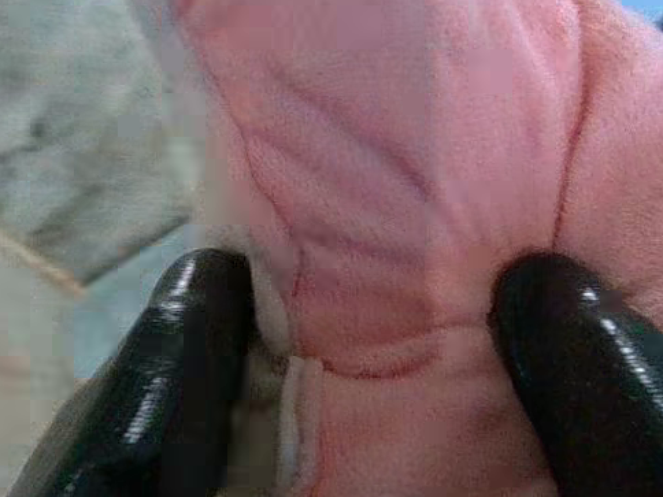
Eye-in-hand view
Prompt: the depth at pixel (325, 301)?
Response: 0.089 m

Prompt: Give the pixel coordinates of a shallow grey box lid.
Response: This image doesn't seem to have a shallow grey box lid in it.

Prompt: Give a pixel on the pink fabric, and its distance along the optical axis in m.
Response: (419, 233), 0.087 m

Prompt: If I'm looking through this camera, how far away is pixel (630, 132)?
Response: 0.096 m

